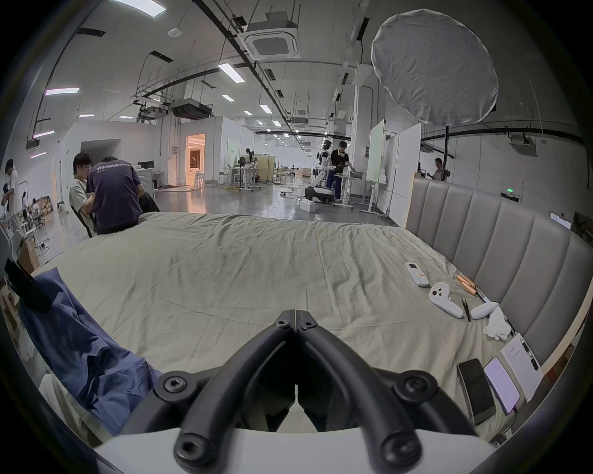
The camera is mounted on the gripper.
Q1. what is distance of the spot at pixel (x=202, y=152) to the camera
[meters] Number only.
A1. 5.980

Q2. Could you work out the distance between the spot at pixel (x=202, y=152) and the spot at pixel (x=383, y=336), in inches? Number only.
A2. 309.8

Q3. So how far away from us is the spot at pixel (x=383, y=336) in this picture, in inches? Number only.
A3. 11.9

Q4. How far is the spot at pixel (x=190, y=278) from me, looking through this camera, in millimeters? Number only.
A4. 426

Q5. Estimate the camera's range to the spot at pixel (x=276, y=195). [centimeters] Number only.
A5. 479.9

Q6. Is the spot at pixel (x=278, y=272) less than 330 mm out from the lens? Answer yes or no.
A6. No

